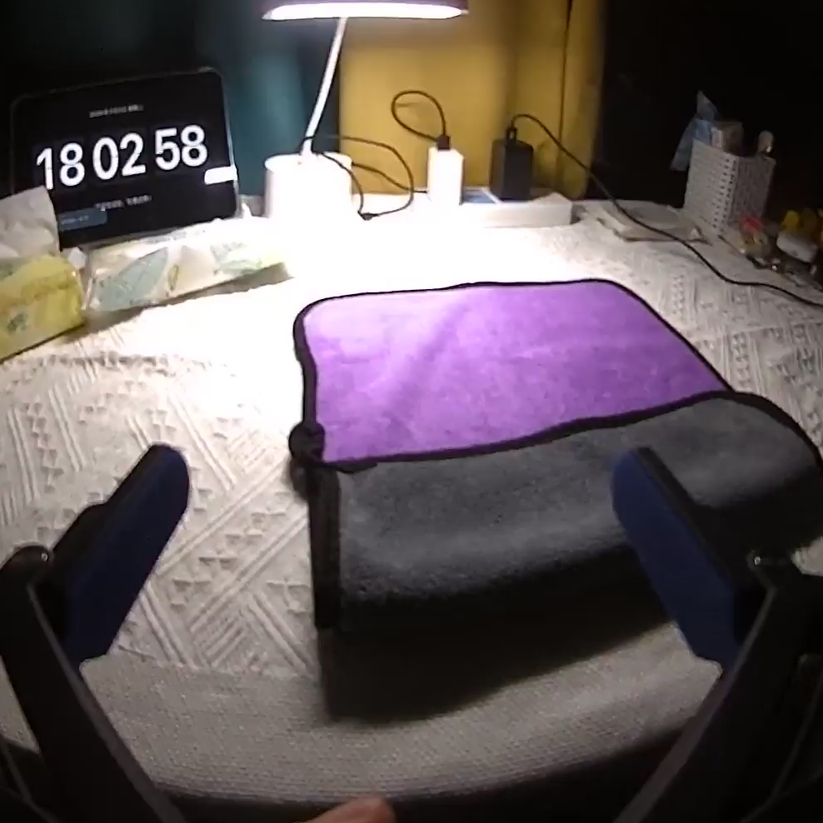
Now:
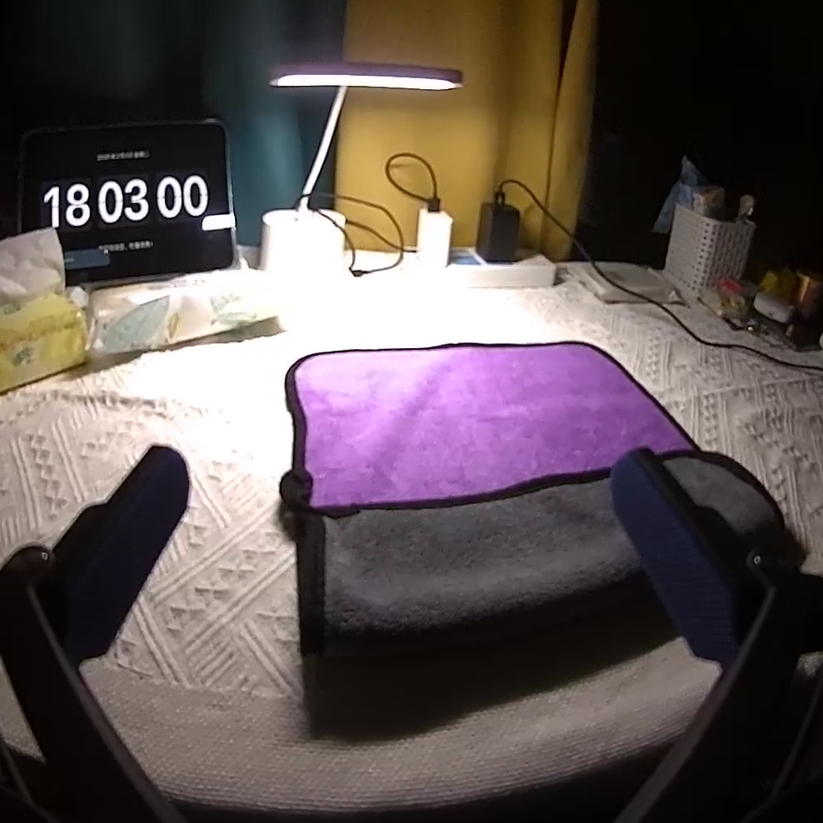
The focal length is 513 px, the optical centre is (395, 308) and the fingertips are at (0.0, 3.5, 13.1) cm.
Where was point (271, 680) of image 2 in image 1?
[284, 657]
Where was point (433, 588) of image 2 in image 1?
[459, 548]
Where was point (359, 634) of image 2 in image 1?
[379, 604]
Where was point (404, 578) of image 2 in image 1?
[426, 538]
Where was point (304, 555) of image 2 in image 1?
[317, 516]
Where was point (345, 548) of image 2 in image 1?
[361, 506]
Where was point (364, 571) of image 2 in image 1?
[382, 531]
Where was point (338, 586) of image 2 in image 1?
[354, 549]
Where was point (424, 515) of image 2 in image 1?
[446, 466]
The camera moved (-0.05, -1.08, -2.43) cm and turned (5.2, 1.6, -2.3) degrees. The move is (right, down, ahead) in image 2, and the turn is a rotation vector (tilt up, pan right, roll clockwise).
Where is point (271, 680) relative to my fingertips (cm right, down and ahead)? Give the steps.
Match in image 1: (284, 657)
Lens distortion: too large to triangulate
Depth ≈ 17.7 cm
Right of the camera ≈ -5.4 cm
Down from the camera ≈ 16.4 cm
From the fingertips = (right, down, depth) - fingertips = (-5.4, 16.4, 17.7) - (0.0, 3.5, 13.1) = (-5.4, 12.9, 4.6) cm
If I closed now, would that point be between the fingertips? no
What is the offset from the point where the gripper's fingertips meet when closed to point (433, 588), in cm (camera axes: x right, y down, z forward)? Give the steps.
Match in image 1: (459, 548)
Lens distortion: too large to triangulate
Depth ≈ 21.4 cm
Right of the camera ≈ 1.8 cm
Down from the camera ≈ 13.1 cm
From the fingertips = (right, down, depth) - fingertips = (1.8, 13.1, 21.4) - (0.0, 3.5, 13.1) = (1.8, 9.6, 8.3) cm
If I closed now, would that point be between the fingertips? no
